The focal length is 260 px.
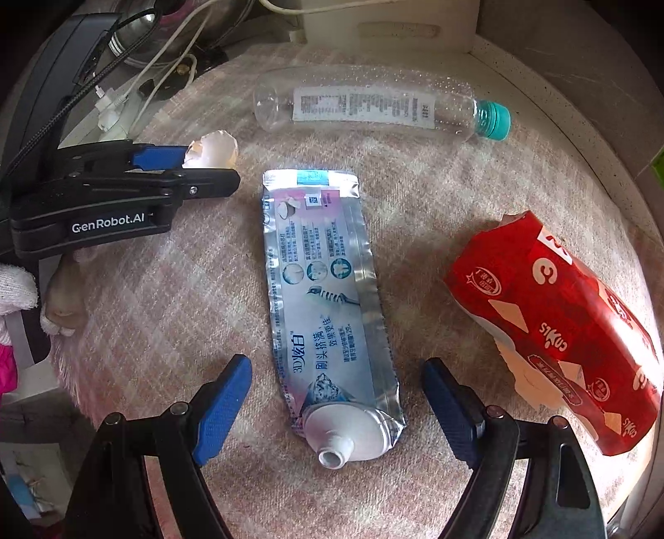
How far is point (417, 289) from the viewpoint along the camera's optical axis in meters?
0.133

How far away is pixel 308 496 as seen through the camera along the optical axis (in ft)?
0.309

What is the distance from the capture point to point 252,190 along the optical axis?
0.526ft

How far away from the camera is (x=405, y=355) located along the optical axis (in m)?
0.122

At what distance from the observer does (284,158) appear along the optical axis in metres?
0.167

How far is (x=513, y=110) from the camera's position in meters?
0.193

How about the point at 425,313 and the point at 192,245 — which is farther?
the point at 192,245

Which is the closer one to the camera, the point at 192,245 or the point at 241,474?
the point at 241,474

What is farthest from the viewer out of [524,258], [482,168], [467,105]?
[482,168]

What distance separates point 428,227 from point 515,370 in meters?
0.095

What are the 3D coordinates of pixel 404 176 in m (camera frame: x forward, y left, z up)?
(0.155, -0.046, 0.075)

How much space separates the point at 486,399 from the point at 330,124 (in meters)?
0.216

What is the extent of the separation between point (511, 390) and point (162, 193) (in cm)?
19.2

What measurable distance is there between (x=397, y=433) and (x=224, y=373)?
7.8cm

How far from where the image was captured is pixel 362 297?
0.133m

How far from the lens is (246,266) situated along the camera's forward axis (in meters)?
0.144

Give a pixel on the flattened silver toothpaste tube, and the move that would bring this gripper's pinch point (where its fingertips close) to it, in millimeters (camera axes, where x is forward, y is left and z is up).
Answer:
(328, 299), offset (5, 5, 30)

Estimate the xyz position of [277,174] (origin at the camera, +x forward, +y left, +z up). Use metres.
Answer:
(0.130, 0.032, 0.063)
